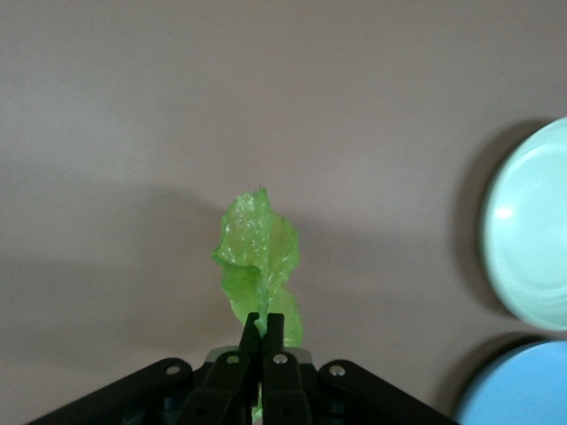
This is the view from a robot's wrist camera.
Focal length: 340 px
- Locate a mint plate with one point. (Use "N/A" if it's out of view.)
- (532, 227)
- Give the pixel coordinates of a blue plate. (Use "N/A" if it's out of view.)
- (524, 390)
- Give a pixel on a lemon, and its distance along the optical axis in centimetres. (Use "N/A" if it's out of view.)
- N/A
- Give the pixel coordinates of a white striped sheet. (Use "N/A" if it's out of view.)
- N/A
